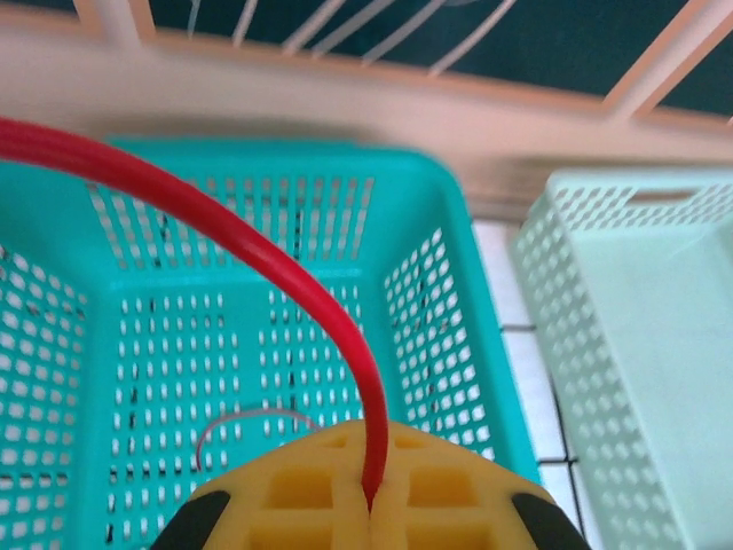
The picture puts the teal basket at (458,287) at a depth of 25.7 centimeters.
The straight-line distance between the spot at pixel (424,59) and the spot at pixel (142,374) is 27.3 centimeters.
From the viewpoint of this photo, the spot at pixel (424,59) is 29.3 centimeters away.
Straight-line distance, the spot at pixel (306,347) to the spot at pixel (474,472): 25.5 centimeters.
The camera is separated from the spot at pixel (494,329) by 23.9 centimeters.
